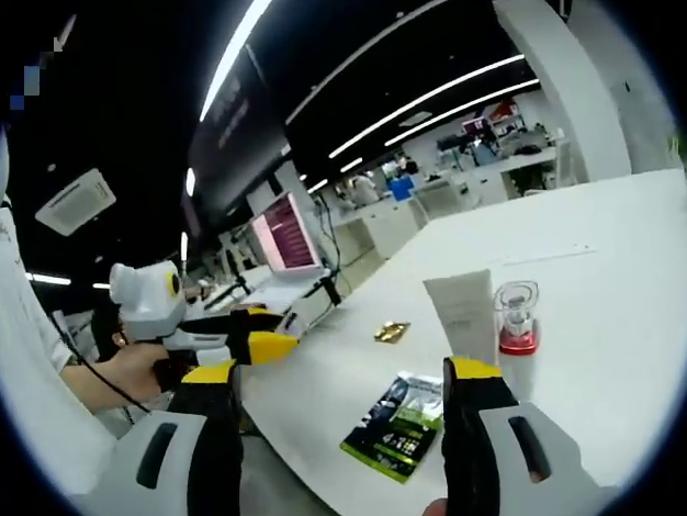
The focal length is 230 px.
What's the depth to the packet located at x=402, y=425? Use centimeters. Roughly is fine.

24 cm

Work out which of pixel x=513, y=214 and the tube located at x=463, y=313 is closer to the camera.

The tube located at x=463, y=313

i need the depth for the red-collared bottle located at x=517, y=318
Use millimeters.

139 mm

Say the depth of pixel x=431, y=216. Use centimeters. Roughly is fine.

210 cm

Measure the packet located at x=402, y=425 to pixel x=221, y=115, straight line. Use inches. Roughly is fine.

33 in

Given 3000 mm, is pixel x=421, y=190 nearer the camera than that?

Yes

